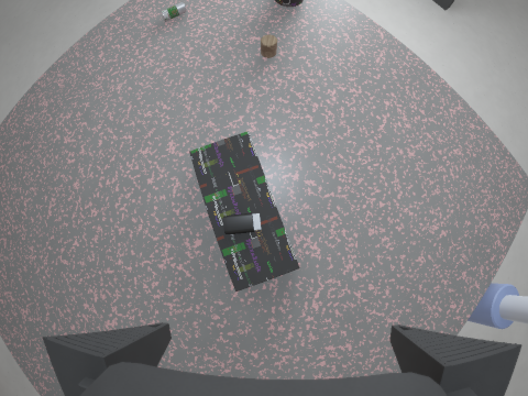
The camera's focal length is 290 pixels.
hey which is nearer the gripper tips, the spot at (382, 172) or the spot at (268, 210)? the spot at (268, 210)
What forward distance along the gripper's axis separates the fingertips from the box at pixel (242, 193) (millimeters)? 260 mm
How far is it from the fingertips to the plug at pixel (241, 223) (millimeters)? 240 mm
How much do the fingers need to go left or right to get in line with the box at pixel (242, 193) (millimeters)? left 65 mm
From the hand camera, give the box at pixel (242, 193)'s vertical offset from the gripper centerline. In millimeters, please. up 59 mm
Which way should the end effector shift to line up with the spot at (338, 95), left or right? right
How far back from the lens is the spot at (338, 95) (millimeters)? 485 mm
